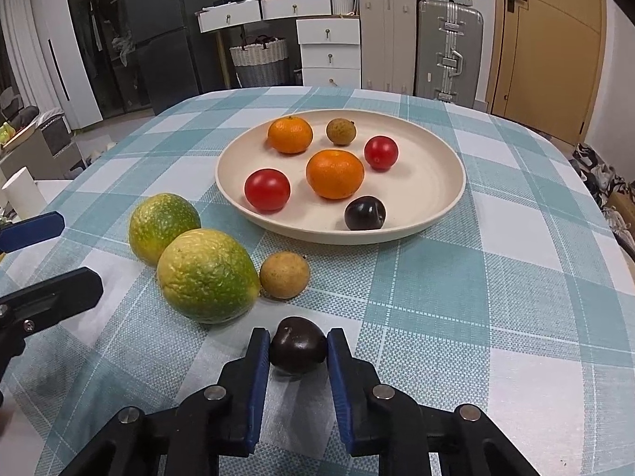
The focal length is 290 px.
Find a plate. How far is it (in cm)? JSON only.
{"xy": [425, 184], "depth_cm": 21.6}
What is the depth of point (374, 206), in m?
0.170
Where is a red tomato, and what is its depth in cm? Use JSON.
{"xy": [266, 188], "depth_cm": 19.1}
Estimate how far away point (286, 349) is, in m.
0.121
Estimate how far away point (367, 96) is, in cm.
39.8
